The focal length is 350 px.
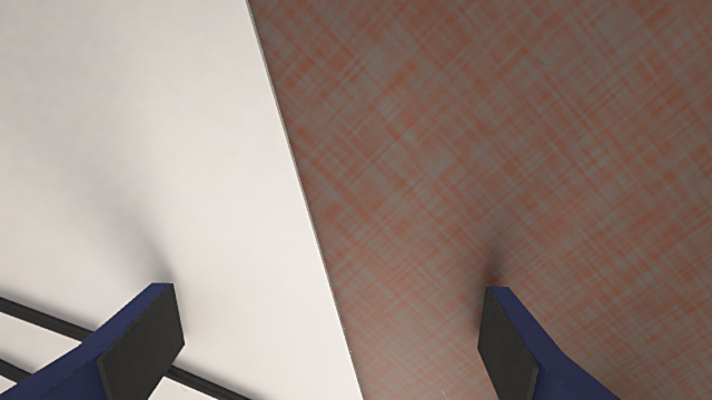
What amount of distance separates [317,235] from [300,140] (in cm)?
2.9

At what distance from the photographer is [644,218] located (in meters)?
0.100

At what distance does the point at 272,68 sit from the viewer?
9.1 centimetres

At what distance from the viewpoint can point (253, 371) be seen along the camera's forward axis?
0.118 metres

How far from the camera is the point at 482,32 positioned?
0.087 m

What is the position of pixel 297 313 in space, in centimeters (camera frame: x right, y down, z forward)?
(-1.9, 3.6, 11.1)

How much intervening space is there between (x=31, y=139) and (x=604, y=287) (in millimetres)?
172

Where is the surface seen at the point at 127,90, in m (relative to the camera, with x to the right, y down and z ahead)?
(-0.060, -0.029, 0.092)

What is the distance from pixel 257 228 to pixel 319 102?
0.132ft

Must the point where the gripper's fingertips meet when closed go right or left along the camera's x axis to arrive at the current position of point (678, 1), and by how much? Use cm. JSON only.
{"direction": "right", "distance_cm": 8.6}

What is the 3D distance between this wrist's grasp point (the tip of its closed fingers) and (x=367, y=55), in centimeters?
7.7

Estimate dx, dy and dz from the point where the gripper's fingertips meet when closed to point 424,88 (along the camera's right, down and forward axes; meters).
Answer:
(0.026, -0.066, -0.017)

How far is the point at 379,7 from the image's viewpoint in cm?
8.6

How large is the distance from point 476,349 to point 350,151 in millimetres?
78

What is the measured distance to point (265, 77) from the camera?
9.0cm

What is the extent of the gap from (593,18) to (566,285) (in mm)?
74

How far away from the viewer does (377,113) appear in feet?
0.309

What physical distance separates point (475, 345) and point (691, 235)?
0.232 ft

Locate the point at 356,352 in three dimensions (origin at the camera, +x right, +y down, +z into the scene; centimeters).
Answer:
(0.0, 5.2, 11.8)

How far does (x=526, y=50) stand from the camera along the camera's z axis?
8.8cm

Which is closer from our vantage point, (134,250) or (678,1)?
(678,1)

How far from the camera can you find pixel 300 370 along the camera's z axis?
117 millimetres
